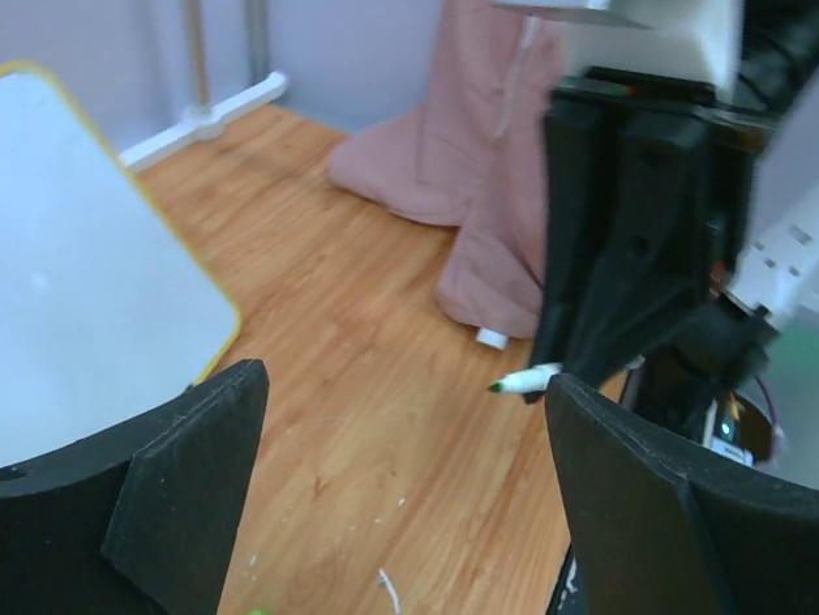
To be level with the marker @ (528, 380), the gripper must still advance 4 centimetres.
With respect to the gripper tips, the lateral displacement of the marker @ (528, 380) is 5 centimetres to the right.
